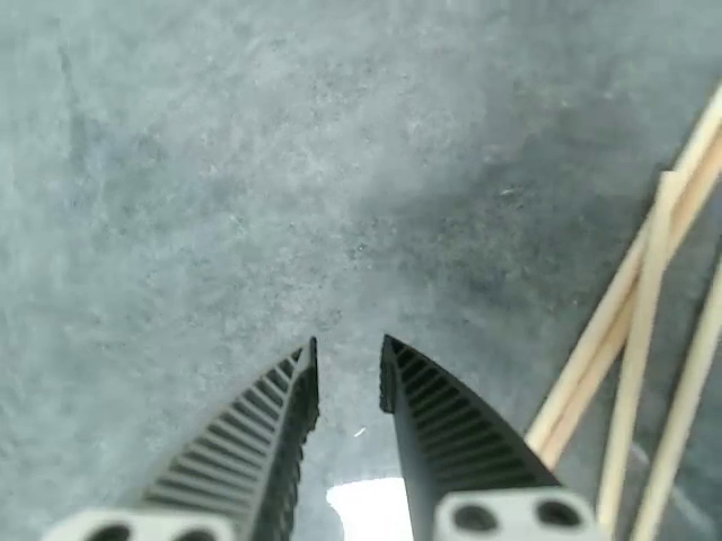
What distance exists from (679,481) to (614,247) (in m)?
0.077

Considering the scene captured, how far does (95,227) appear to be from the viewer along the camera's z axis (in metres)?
0.213

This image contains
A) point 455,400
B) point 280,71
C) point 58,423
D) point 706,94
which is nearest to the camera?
point 455,400

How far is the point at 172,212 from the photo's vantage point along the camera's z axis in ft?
0.670

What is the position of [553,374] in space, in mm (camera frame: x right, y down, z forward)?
(65, 34, 170)

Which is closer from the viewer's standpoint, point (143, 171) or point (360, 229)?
point (360, 229)

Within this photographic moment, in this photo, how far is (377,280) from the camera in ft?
0.604

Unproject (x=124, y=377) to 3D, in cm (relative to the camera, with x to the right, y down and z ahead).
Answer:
(-9.6, 4.3, 20.9)

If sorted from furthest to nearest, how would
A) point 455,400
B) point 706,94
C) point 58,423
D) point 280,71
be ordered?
point 58,423
point 280,71
point 706,94
point 455,400

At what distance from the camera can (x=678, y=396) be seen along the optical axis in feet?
0.525

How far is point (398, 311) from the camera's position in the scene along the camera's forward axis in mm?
182

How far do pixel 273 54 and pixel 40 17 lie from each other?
113 millimetres

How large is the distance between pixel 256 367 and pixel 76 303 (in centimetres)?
8.5

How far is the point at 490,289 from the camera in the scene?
17.5 cm

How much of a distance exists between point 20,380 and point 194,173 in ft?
0.395

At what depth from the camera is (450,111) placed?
179mm

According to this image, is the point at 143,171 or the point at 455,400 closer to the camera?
the point at 455,400

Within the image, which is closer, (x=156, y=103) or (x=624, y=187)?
(x=624, y=187)

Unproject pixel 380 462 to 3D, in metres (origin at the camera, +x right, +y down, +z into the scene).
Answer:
(0.008, 0.069, 0.184)

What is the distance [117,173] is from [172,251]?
0.041m

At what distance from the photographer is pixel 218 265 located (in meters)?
0.199

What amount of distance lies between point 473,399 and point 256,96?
14.6cm

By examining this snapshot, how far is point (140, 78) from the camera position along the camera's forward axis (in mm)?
208
